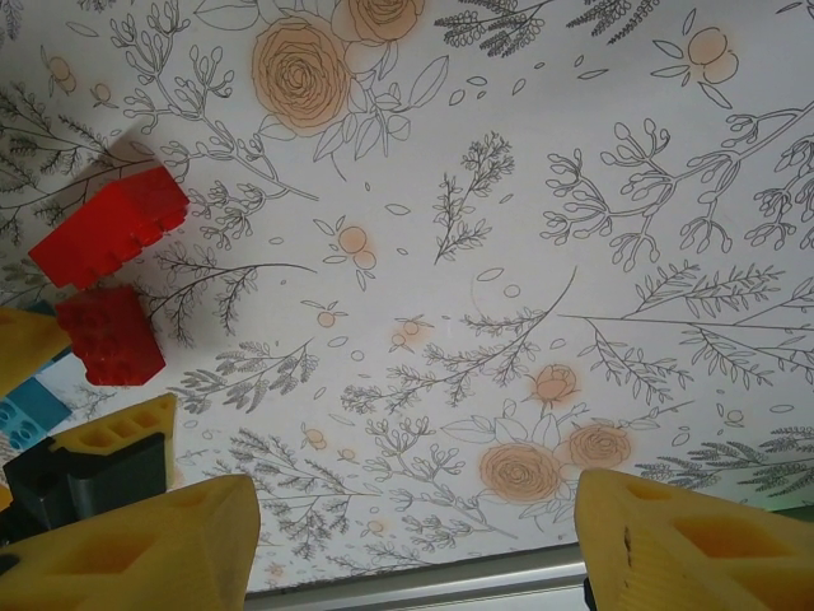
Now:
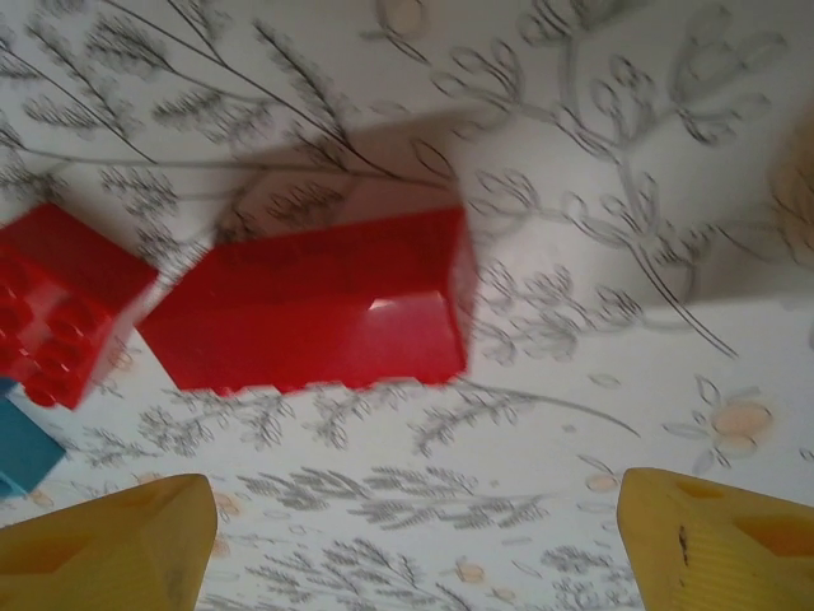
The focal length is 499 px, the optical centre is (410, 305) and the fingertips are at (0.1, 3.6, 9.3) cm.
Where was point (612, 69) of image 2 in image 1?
[177, 83]
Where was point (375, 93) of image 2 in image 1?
[108, 127]
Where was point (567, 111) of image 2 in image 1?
[173, 105]
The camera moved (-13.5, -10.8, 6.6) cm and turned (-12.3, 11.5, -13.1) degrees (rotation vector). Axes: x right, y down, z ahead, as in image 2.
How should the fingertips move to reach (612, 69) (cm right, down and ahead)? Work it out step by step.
Same point in image 1: (177, 83)
Lens distortion: small
Without the rotation = (177, 83) rotated by (12.3, -11.5, 13.1) degrees = (81, -180)
Shift in x = 81 - 612 = -531 px
Pixels from centre = 81 - 410 = -329 px
Depth = (focal length × move right - pixels from centre × move ahead) / shift = (499 × (-13.5) - (-329) × 6.6) / (-531) = (-6736.5 - (-2171.4)) / (-531) = -4565.1 / (-531) = 8.6 cm
Right of the camera = (x - centre x) × depth / focal length = (612 - 410) × 8.6 / 499 = 3.5 cm
Down from the camera = (y - centre y) × depth / focal length = (69 - 305) × 8.6 / 499 = -4.1 cm
Offset = (right, down, depth) - fingertips = (3.5, -4.1, 8.6) - (0.1, 3.6, 9.3) = (3.4, -7.7, -0.7) cm
Between the fingers? no
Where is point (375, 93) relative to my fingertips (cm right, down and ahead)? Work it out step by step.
Same point in image 1: (108, 127)
Lens distortion: small
Without the rotation = (108, 127) rotated by (12.3, -11.5, 13.1) degrees = (-26, -152)
Shift in x = -26 - 375 = -401 px
Pixels from centre = -26 - 410 = -436 px
Depth = (focal length × move right - pixels from centre × move ahead) / shift = (499 × (-13.5) - (-436) × 6.6) / (-401) = (-6736.5 - (-2877.6)) / (-401) = -3858.9 / (-401) = 9.6 cm
Right of the camera = (x - centre x) × depth / focal length = (375 - 410) × 9.6 / 499 = -0.7 cm
Down from the camera = (y - centre y) × depth / focal length = (93 - 305) × 9.6 / 499 = -4.1 cm
Offset = (right, down, depth) - fingertips = (-0.7, -4.1, 9.6) - (0.1, 3.6, 9.3) = (-0.8, -7.7, 0.3) cm
Between the fingers? no
